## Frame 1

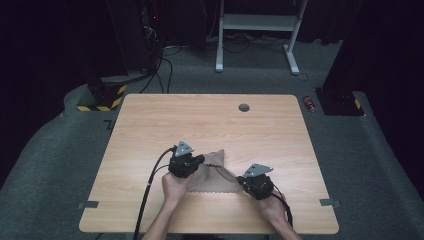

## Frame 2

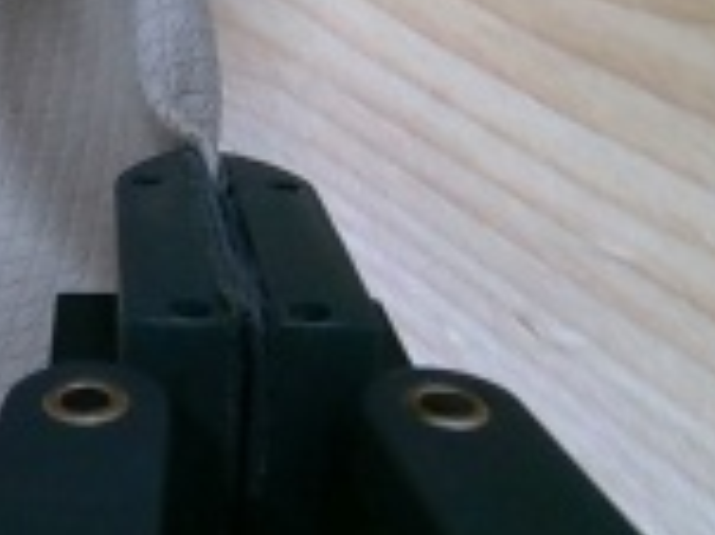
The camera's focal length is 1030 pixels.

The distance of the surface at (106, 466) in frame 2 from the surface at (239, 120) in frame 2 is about 0.09 metres.
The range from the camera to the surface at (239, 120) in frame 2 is 0.15 metres.
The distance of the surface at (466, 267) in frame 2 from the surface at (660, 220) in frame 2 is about 0.03 metres.
